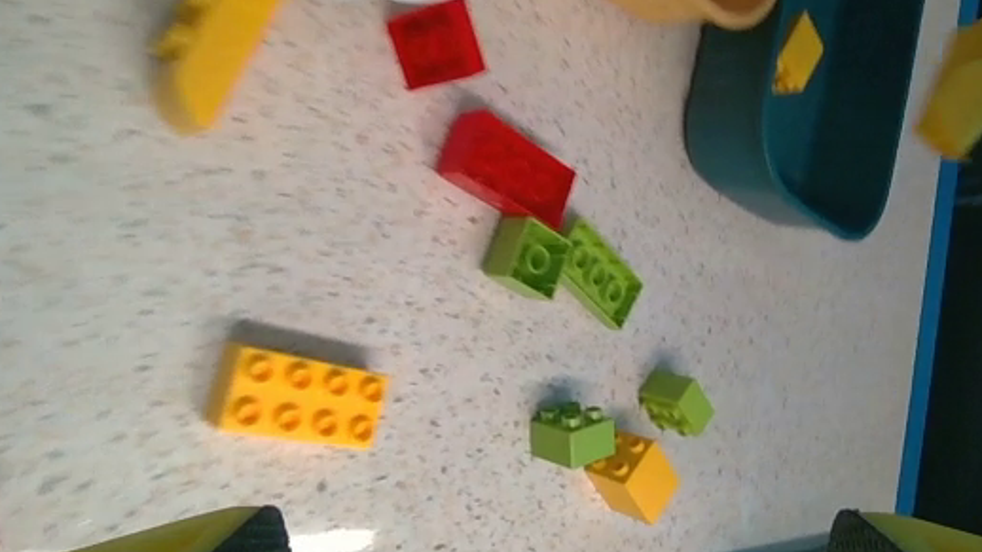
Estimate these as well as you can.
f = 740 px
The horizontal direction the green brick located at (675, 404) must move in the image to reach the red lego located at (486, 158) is left.
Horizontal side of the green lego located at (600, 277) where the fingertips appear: left
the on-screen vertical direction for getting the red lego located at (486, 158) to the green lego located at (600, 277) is down
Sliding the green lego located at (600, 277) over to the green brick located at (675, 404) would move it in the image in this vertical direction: down.
